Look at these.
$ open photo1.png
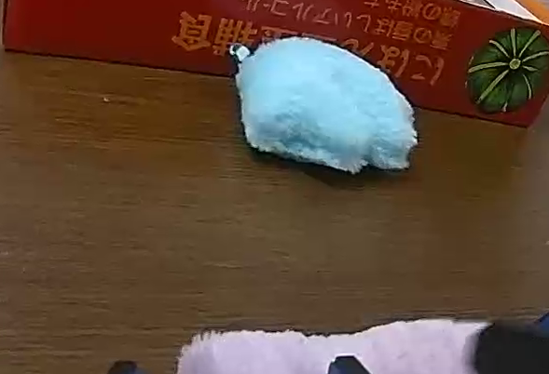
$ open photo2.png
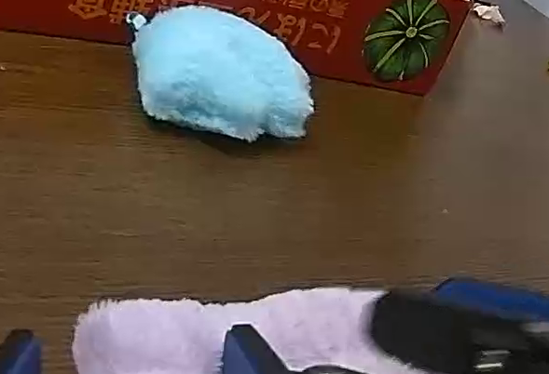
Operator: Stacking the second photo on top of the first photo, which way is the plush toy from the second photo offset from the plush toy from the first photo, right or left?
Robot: Left.
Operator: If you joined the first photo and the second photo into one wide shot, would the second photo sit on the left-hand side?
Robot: No.
